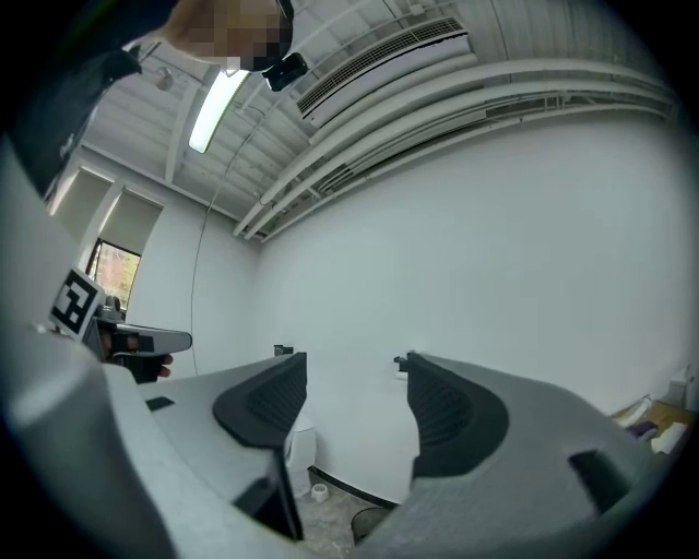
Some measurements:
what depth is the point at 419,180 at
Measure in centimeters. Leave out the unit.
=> 106.5
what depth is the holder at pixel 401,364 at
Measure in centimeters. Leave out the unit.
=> 76.1
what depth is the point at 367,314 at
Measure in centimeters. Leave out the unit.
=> 101.3
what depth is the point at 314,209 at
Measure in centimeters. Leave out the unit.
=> 168.2
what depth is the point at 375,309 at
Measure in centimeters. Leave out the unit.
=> 99.3
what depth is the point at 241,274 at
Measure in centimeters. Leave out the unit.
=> 217.1
